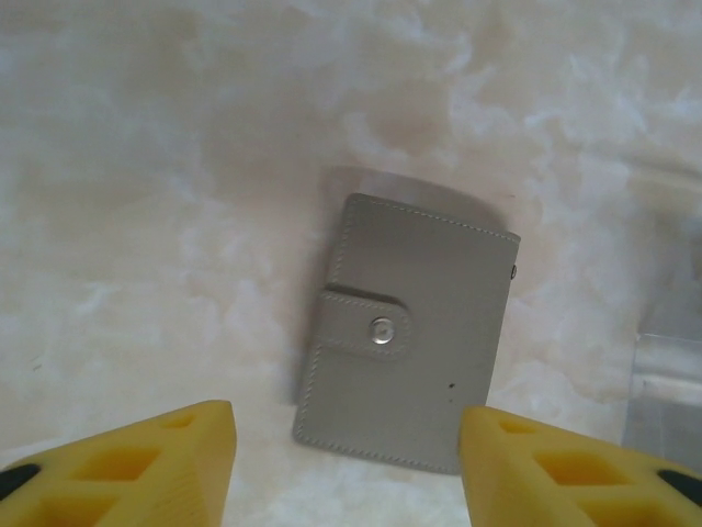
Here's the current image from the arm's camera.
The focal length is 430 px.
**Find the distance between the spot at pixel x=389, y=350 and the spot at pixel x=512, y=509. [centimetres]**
about 10.5 centimeters

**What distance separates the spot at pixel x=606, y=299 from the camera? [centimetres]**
about 20.6 centimeters

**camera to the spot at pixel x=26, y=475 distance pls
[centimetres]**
about 6.1 centimeters

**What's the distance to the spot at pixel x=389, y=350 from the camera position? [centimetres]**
about 17.0 centimeters

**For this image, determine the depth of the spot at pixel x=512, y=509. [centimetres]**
about 6.6 centimeters

